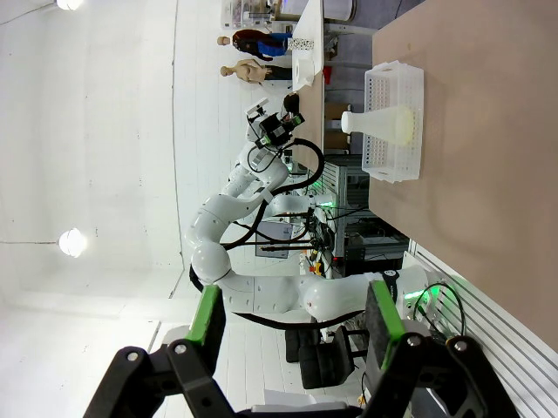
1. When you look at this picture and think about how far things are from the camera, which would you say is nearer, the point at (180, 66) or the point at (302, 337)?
The point at (302, 337)
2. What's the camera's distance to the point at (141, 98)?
Approx. 12.8 ft
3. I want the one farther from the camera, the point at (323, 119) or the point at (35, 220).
The point at (35, 220)
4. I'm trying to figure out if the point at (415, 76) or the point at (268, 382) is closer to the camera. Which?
The point at (415, 76)
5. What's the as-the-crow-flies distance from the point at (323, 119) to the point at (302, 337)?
Approx. 7.1 ft
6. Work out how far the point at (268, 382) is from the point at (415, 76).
Approx. 9.1 ft
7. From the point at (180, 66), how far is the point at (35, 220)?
Approx. 10.8 ft
